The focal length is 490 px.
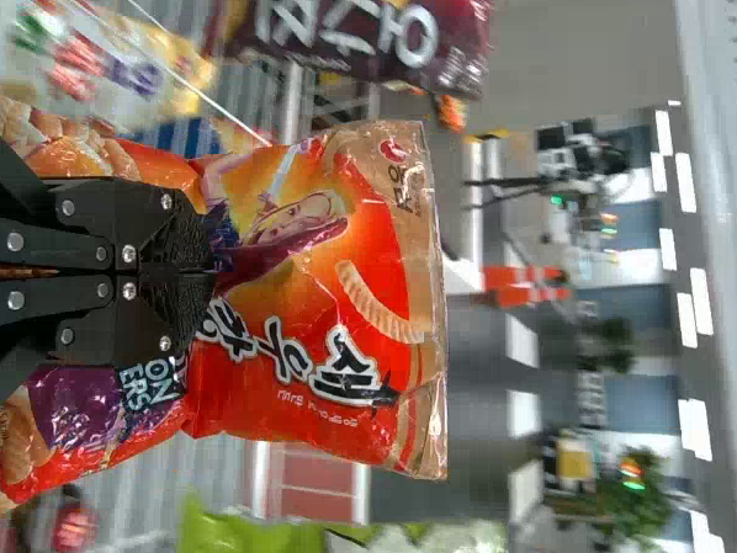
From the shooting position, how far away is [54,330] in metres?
0.108

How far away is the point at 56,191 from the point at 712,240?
326 mm

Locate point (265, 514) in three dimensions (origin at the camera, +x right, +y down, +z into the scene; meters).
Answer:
(-0.085, 0.197, 0.402)

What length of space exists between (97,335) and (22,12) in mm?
507

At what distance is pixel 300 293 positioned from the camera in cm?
15.2

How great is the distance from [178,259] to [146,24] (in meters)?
0.522

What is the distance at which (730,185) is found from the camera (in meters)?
0.284

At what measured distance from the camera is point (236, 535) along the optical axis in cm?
33.5

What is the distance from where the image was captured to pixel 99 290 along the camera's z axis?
0.384 feet

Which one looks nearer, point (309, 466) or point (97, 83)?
point (309, 466)

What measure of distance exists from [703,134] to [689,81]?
0.129 ft

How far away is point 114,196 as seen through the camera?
0.402 ft

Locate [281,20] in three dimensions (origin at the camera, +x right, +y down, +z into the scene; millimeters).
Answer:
(-71, -211, 394)

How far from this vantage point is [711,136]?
294 millimetres

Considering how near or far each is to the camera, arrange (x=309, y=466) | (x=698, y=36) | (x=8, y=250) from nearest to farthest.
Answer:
(x=8, y=250), (x=698, y=36), (x=309, y=466)

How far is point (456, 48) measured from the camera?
0.407 m

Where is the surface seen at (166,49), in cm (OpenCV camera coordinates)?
(-23.0, -26.0, 55.1)

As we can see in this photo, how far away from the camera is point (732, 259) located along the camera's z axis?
276mm

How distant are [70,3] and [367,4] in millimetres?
318

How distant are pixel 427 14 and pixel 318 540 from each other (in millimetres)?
413

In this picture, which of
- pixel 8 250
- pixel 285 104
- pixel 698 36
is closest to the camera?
pixel 8 250

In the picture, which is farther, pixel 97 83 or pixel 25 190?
pixel 97 83

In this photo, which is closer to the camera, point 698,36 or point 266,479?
point 698,36
